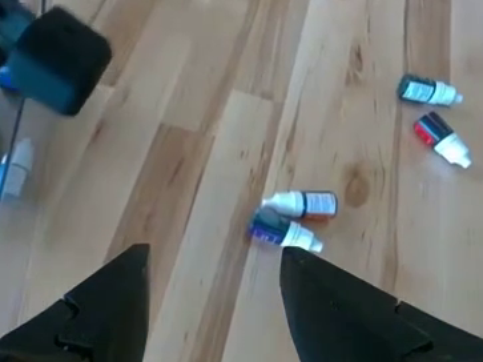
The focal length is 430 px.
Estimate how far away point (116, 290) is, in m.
0.077
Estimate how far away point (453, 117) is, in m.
0.352
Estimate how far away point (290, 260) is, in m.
0.102
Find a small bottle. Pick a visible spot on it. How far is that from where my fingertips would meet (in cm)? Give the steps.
Where the fingertips would meet: pixel (224, 268), depth ≈ 11.0 cm
Small bottle: pixel (434, 131), depth ≈ 32.7 cm
Forward = object depth - fingertip depth = 32.7 - 11.0 = 21.7 cm
Right of the fingertips ≈ 18.1 cm
Down from the fingertips ≈ -6.6 cm
Total distance = √(forward² + right² + down²) = √(21.7² + 18.1² + (-6.6)²) = 29.0 cm
